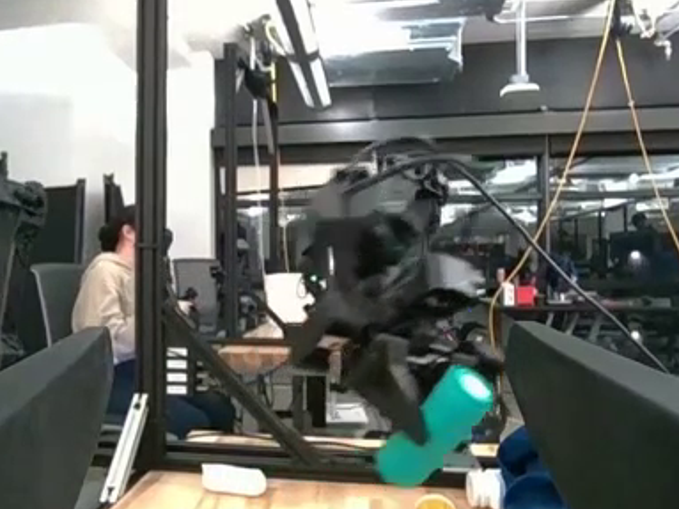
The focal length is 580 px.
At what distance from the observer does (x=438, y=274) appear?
45.2 cm

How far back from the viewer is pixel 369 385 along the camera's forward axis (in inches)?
17.31

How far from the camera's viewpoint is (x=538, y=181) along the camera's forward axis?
4519mm

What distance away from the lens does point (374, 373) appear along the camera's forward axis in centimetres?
43.4

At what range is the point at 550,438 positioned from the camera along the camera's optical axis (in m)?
0.098

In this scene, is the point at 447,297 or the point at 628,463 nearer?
the point at 628,463

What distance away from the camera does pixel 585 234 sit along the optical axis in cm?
448.7

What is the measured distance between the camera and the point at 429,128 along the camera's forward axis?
448.0cm

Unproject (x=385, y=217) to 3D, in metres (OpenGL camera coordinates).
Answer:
(0.035, 0.030, -0.475)

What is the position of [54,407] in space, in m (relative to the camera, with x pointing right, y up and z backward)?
(-0.042, -0.022, -0.080)

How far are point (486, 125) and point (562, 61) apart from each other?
696 millimetres

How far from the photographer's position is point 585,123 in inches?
175.37

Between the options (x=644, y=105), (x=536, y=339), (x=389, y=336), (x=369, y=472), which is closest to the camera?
(x=536, y=339)

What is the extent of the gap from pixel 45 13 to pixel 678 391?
3792 millimetres

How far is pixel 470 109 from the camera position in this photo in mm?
4491

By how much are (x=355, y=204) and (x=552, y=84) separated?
444.2 cm

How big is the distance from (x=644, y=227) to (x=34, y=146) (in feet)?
13.934

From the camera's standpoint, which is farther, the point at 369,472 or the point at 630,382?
the point at 369,472

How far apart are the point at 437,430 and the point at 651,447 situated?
36.5 centimetres

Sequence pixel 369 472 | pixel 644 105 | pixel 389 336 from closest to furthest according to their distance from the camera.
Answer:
pixel 389 336
pixel 369 472
pixel 644 105

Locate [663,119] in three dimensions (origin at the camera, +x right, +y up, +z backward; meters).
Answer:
(2.302, 0.965, -4.437)

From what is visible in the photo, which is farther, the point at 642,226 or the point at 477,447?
the point at 642,226
